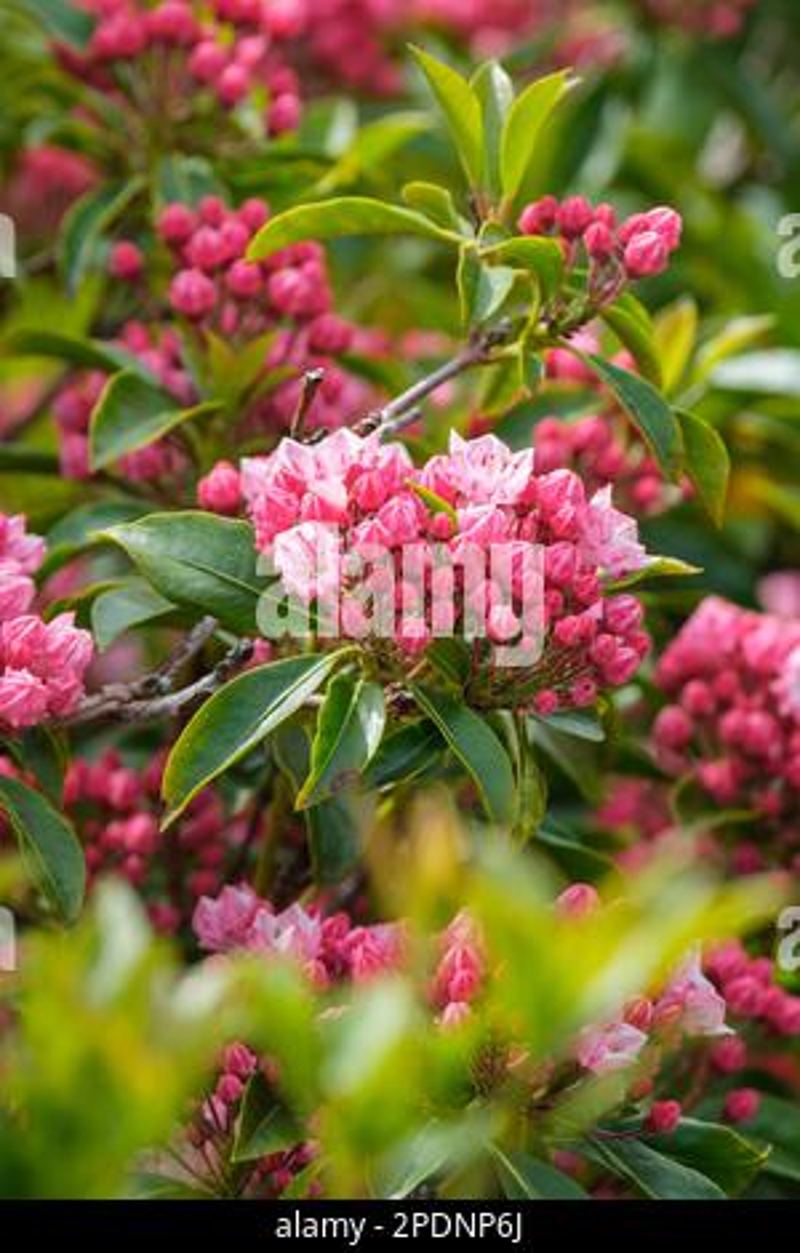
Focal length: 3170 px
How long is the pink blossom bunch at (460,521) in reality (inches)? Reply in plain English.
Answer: 4.1 inches or so.
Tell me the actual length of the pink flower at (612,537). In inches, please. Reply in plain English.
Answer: 0.8 inches or so.
